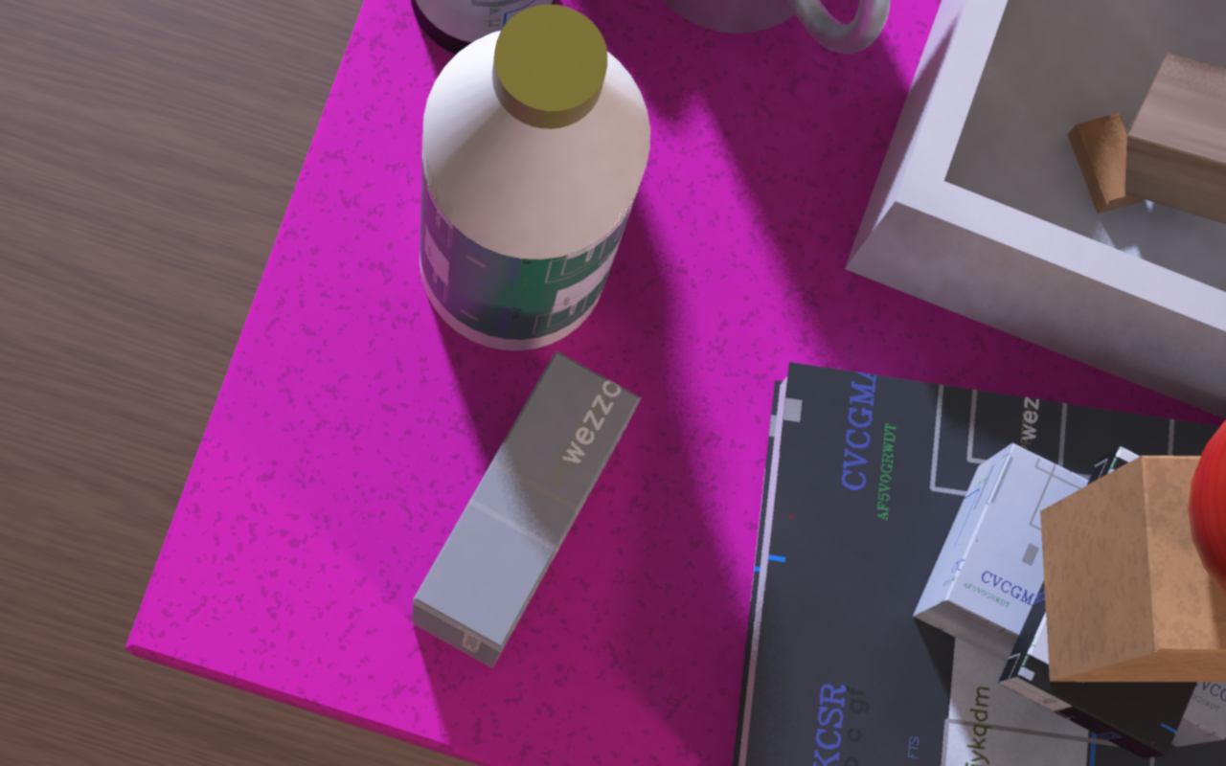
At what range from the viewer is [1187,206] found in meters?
0.694

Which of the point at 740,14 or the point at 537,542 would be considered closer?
the point at 537,542

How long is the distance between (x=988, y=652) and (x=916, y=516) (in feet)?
0.165

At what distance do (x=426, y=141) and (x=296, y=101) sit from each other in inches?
33.08

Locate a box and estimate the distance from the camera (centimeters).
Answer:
(523,509), 60.8 centimeters

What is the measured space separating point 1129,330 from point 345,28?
0.850 metres

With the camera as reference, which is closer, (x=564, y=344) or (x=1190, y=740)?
(x=1190, y=740)

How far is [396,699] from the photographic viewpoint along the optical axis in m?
0.654

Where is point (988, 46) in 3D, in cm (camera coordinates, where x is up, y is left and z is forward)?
(11.0, -12.3, 64.9)

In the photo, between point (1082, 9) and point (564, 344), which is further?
point (1082, 9)

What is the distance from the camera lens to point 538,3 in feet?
2.232

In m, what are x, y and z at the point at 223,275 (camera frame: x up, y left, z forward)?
(0.073, 0.265, 1.345)

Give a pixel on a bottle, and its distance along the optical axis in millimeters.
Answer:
[528,178], 547 millimeters

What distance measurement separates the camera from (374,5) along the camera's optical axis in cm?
71.0

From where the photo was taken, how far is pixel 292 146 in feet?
4.500

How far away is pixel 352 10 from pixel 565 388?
842mm

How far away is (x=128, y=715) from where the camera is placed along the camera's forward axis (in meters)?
1.271

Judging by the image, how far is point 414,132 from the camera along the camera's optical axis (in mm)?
700

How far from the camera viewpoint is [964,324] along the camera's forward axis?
70.5 cm
